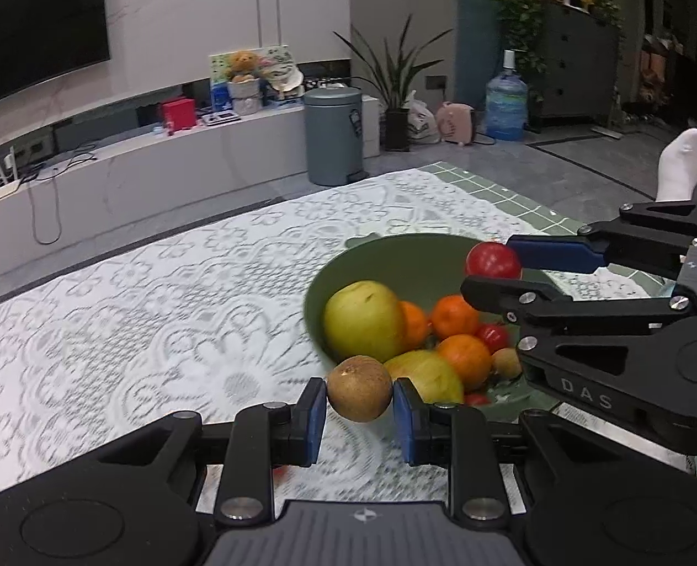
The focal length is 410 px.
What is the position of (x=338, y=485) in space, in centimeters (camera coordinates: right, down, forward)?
(-0.8, 13.7, 25.5)

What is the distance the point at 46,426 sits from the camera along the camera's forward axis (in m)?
0.285

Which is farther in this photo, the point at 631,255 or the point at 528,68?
the point at 528,68

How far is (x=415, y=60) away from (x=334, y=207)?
6.171 feet

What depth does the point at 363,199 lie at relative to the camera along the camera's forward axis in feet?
2.059

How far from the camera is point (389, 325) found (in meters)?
0.292

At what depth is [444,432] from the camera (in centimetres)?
10.1

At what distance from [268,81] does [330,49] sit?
0.402 metres

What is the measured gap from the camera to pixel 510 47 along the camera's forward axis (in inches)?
88.19

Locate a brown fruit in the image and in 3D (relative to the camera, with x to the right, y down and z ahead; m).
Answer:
(361, 389), at (0.004, 0.037, 0.142)

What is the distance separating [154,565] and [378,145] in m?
2.122

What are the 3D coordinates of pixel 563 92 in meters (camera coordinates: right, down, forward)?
(1.534, -1.389, 2.455)

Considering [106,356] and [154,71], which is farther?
[154,71]

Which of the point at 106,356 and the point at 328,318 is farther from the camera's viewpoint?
the point at 106,356

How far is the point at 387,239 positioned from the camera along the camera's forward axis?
1.182 feet

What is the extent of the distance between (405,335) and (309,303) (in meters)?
0.075

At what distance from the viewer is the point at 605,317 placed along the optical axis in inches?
4.64

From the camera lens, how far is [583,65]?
2.427m

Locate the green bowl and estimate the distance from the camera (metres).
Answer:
[362, 259], 0.352 metres
